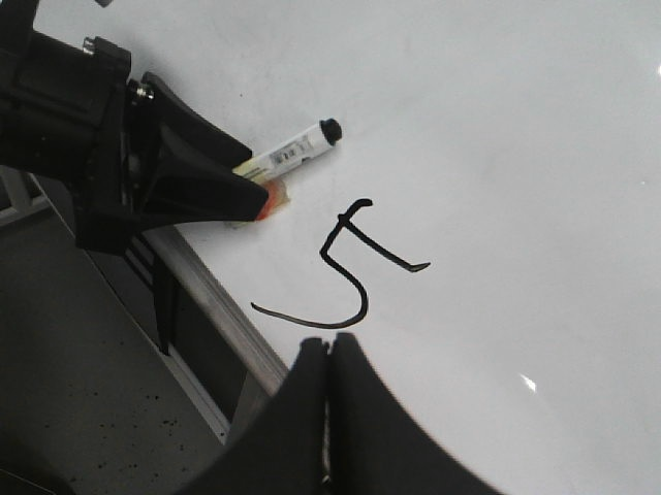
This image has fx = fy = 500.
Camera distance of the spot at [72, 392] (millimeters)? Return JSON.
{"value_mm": 1139}
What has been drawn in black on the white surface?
A shape that looks like the number 5 is drawn there in black lines.
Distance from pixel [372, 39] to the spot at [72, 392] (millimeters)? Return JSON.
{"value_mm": 1135}
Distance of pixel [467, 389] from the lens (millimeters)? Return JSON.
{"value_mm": 264}
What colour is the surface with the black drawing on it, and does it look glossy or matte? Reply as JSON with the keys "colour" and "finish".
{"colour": "white", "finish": "glossy"}
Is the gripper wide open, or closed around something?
Closed around a marker
